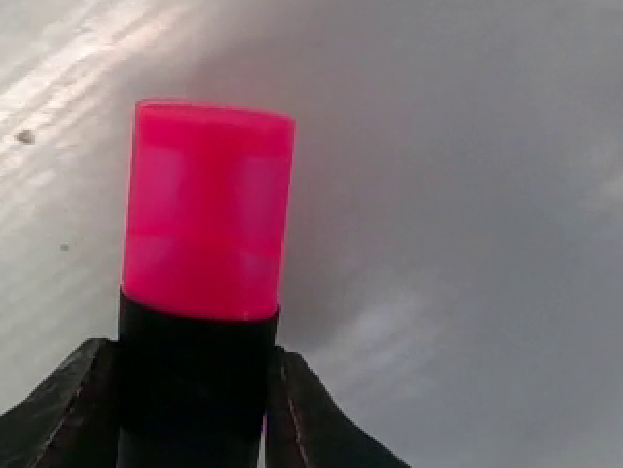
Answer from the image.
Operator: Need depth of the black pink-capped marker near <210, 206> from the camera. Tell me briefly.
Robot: The range from the camera to the black pink-capped marker near <210, 206> is 12.7 centimeters.
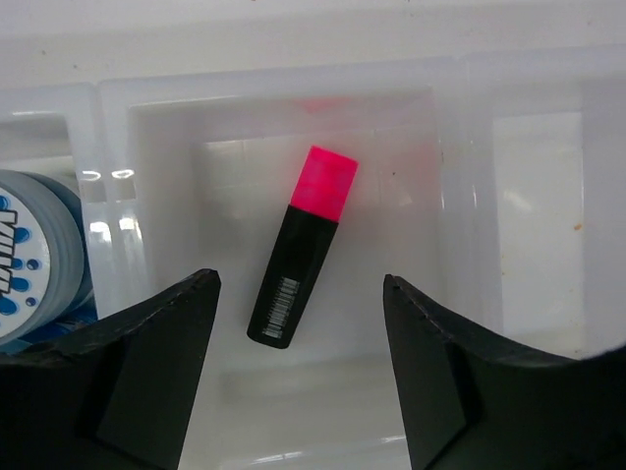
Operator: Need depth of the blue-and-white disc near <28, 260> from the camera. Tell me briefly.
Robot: The range from the camera to the blue-and-white disc near <28, 260> is 13.1 centimeters.
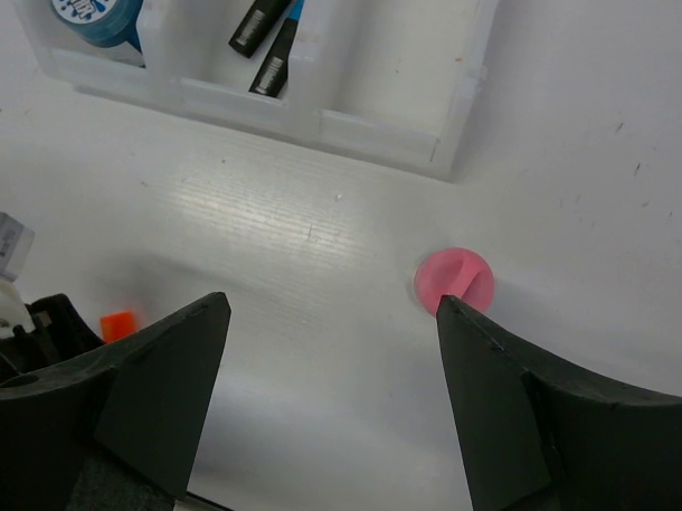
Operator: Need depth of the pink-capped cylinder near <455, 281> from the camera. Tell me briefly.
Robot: The range from the camera to the pink-capped cylinder near <455, 281> is 22.6 centimeters.
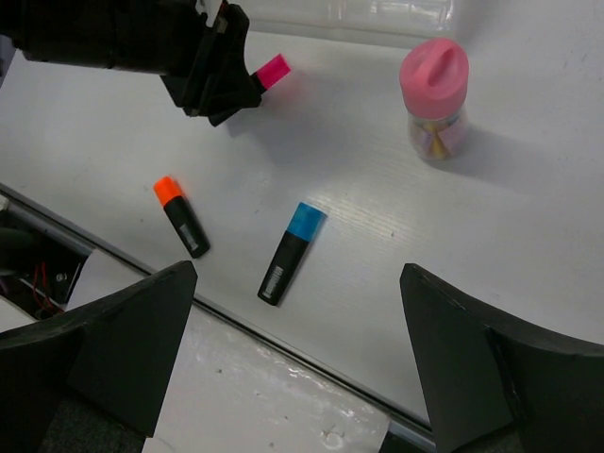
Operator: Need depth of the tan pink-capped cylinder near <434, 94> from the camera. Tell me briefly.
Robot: The range from the camera to the tan pink-capped cylinder near <434, 94> is 22.3 centimeters.
